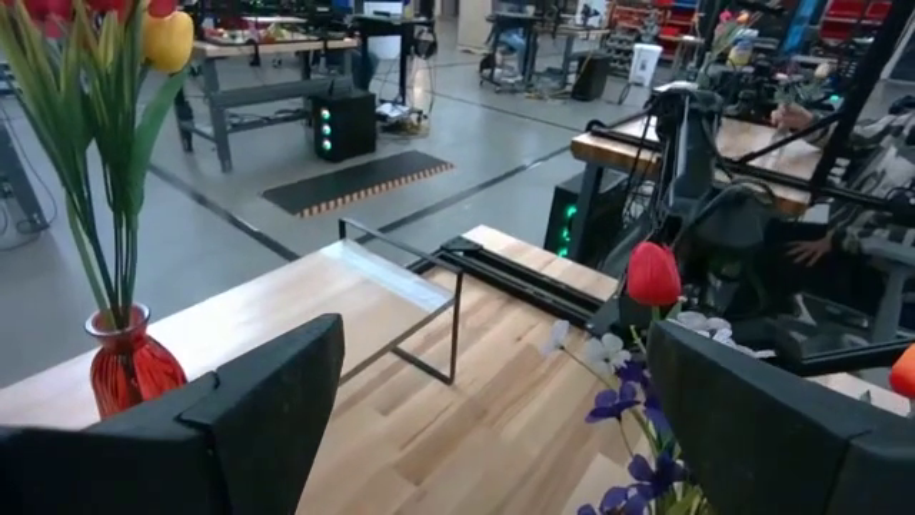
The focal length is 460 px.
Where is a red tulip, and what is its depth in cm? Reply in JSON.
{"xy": [652, 273], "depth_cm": 33.0}
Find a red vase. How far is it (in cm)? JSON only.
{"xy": [137, 371], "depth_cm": 32.1}
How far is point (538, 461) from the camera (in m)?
0.537
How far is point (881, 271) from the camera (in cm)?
181.6
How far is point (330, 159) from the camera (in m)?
3.678
